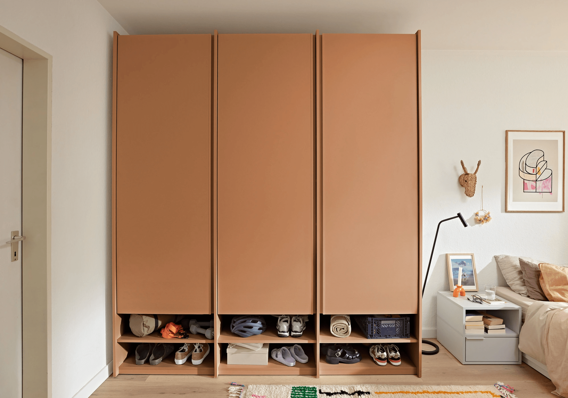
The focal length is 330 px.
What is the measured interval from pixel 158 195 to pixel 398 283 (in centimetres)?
186

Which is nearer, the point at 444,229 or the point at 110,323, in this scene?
the point at 110,323

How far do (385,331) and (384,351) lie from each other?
0.59 ft

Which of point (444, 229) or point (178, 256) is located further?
point (444, 229)

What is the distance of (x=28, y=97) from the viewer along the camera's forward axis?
177 centimetres

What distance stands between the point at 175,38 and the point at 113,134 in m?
0.83

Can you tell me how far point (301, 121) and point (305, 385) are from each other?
1.87 meters

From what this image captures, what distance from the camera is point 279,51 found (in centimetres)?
238

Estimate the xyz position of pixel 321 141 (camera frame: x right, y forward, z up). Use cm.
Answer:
(27, 238, 42)

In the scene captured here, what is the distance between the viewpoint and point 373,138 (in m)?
2.38

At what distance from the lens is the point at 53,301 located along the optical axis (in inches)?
71.9

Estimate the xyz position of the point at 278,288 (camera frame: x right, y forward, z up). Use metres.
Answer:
(-0.04, 2.37, -0.65)

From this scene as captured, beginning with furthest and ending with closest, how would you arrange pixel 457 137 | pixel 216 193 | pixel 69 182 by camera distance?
pixel 457 137
pixel 216 193
pixel 69 182

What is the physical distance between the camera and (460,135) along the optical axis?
3018 mm

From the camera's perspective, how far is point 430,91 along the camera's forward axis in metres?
3.02

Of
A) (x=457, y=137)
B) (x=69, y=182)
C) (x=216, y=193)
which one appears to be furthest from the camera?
(x=457, y=137)

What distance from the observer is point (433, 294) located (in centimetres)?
305

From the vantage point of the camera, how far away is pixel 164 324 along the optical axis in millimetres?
2566

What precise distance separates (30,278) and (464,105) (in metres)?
3.54

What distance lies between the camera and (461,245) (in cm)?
305

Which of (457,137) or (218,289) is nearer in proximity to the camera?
(218,289)

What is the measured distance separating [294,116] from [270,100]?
210mm

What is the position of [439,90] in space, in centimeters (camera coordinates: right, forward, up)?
(144, 302, 100)
